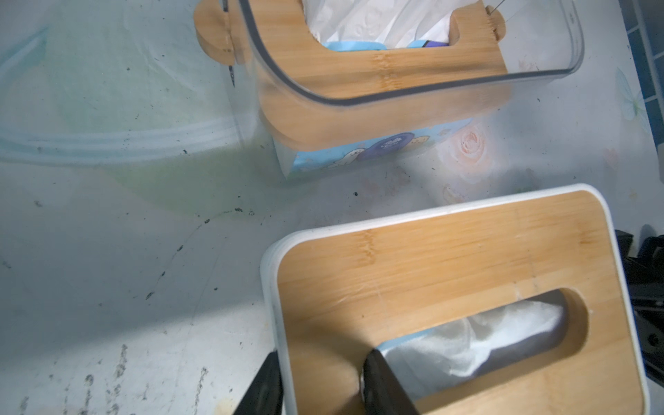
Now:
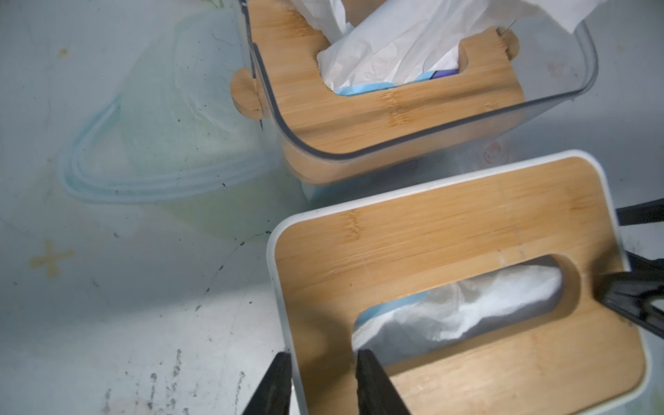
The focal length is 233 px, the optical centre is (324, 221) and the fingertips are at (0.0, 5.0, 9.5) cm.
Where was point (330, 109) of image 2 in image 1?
[318, 63]
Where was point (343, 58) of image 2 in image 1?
[334, 1]
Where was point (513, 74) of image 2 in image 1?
[500, 55]
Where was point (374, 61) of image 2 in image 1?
[368, 10]
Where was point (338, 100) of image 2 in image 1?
[326, 53]
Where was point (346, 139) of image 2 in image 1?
[339, 90]
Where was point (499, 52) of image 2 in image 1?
[488, 31]
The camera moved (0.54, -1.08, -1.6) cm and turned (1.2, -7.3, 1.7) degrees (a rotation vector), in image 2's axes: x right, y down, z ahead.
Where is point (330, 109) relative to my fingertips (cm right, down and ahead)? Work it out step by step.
Same point in image 1: (318, 63)
Lens distortion: small
Without the rotation = (318, 63) rotated by (-1.2, 7.3, -1.7) degrees = (343, 69)
Shift in y = 69 − 109 = -40 px
Pixels from centre = 69 − 221 = -152 px
Depth = (focal length × move down − pixels from centre × move ahead) ÷ shift = (233 × (-1.08) − (-152) × (-1.6)) ÷ (-40) = (-251.64 − 243.2) ÷ (-40) = -494.84 ÷ (-40) = 12.4 cm
Right of the camera ≈ 0.3 cm
Down from the camera ≈ -5.6 cm
Offset = (right, down, depth) − fingertips = (0.3, -5.6, 12.4) − (0.0, 5.0, 9.5) = (0.3, -10.6, 2.9) cm
If I closed now, would that point be between the fingertips? no
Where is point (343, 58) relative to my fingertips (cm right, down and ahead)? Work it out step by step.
Same point in image 1: (334, 1)
Lens distortion: small
Without the rotation = (334, 1) rotated by (-1.2, 7.3, -1.7) degrees = (357, 7)
Shift in y = 7 − 58 = -51 px
Pixels from centre = 7 − 221 = -214 px
Depth = (focal length × move down − pixels from centre × move ahead) ÷ shift = (233 × (-1.08) − (-214) × (-1.6)) ÷ (-51) = (-251.64 − 342.4) ÷ (-51) = -594.04 ÷ (-51) = 11.6 cm
Right of the camera ≈ 1.0 cm
Down from the camera ≈ -7.6 cm
Offset = (right, down, depth) − fingertips = (1.0, -7.6, 11.6) − (0.0, 5.0, 9.5) = (1.0, -12.6, 2.1) cm
If I closed now, would that point be between the fingertips? no
